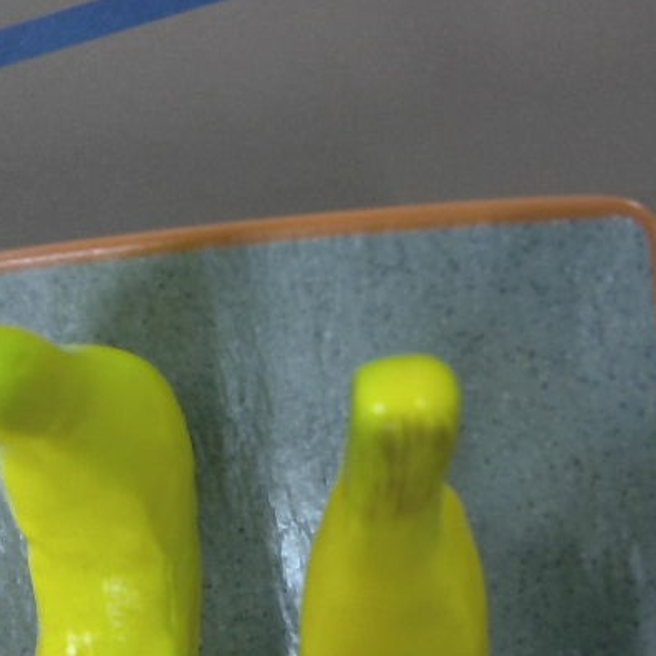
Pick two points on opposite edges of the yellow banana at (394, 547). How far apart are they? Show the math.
Actual span ≈ 2.6 cm
Opposite edges: (313, 547), (476, 547)
Span in the image = 476 - 313 = 163 px
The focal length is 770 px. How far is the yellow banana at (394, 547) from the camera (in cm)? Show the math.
Distance from the camera = focal length × actual span / span in the image = 770 × 2.6 / 163 = 12.3 cm
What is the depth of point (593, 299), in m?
0.14
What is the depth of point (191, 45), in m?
0.21
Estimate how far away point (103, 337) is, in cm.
16.0
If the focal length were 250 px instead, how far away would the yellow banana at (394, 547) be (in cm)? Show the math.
Distance from the camera = focal length × actual span / span in the image = 250 × 2.6 / 163 = 4.0 cm
